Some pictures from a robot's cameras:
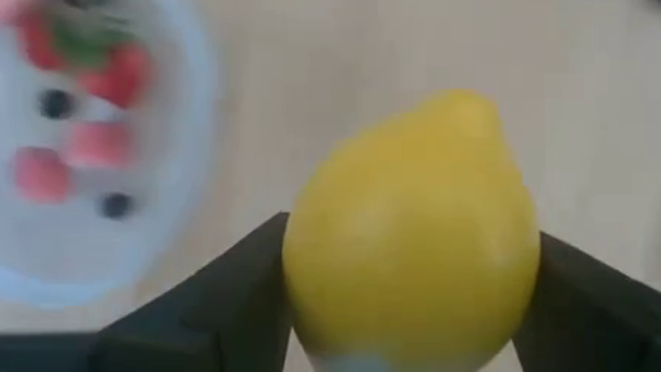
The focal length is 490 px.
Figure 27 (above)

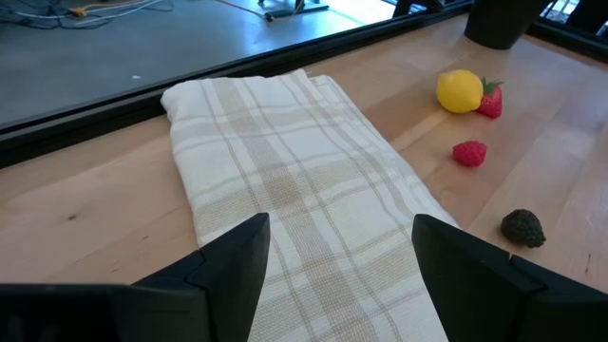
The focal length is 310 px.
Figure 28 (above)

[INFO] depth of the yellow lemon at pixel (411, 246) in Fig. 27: 7.6 cm
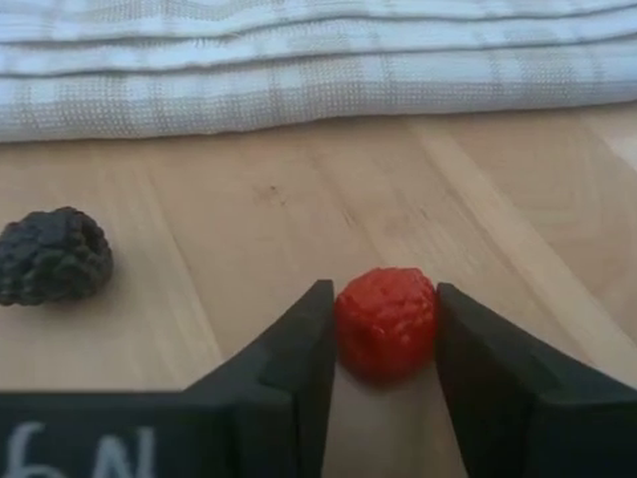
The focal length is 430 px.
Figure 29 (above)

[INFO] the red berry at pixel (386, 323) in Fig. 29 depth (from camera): 8.9 cm
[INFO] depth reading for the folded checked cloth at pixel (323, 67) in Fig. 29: 12.8 cm
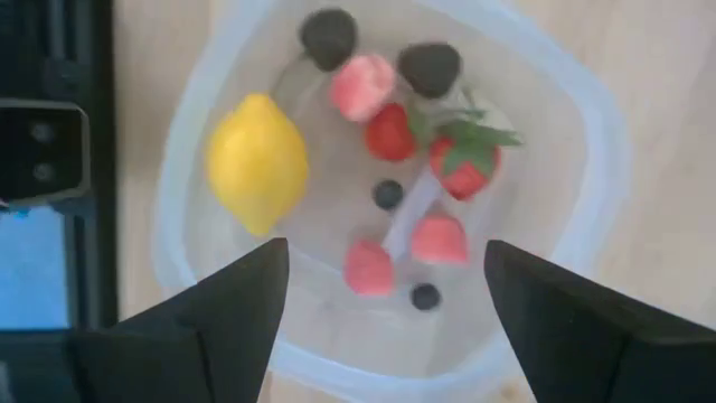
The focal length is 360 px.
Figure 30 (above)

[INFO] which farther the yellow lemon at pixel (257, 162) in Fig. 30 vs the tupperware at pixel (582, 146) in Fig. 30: the tupperware
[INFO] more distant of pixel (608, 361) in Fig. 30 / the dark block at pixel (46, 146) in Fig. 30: the dark block at pixel (46, 146) in Fig. 30
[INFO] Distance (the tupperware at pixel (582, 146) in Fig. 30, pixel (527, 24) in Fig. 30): 6.6 cm
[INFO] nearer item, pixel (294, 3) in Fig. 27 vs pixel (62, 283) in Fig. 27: pixel (294, 3) in Fig. 27
